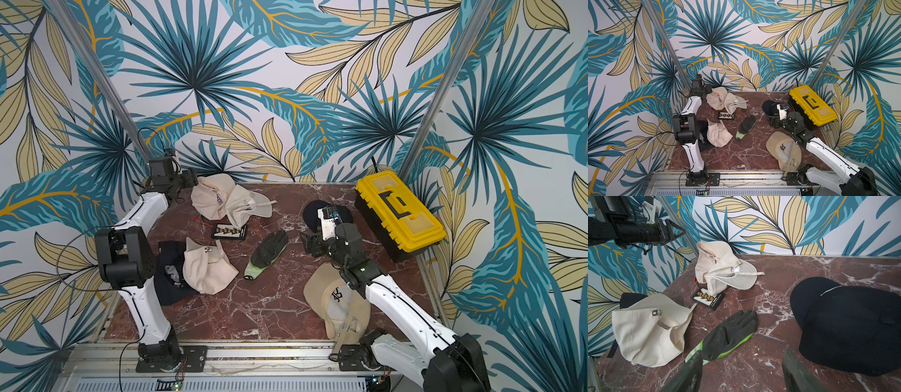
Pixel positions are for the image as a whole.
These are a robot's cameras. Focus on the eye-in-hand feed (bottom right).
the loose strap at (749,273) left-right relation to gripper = Right.
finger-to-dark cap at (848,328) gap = 19.0 centimeters.
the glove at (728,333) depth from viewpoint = 33.6 centimeters.
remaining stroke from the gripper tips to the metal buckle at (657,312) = 22.4 centimeters.
